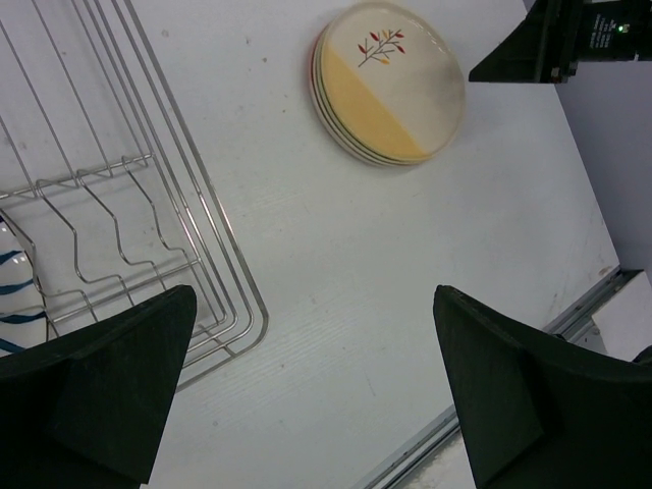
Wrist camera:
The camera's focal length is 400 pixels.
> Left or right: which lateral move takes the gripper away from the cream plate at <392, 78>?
left
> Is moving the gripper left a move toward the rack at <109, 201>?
yes
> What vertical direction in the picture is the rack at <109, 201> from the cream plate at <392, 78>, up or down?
down
